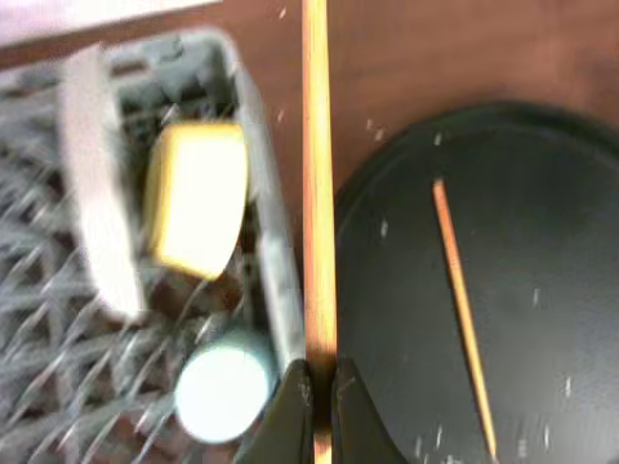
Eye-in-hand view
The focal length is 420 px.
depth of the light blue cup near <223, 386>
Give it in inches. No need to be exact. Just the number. 11
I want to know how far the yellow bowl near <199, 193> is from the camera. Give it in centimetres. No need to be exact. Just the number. 27
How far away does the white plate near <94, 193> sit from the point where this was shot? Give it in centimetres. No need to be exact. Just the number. 22
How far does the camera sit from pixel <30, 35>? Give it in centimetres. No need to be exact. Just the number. 43
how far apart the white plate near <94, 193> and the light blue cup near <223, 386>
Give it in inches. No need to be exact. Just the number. 6
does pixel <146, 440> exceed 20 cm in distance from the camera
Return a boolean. True
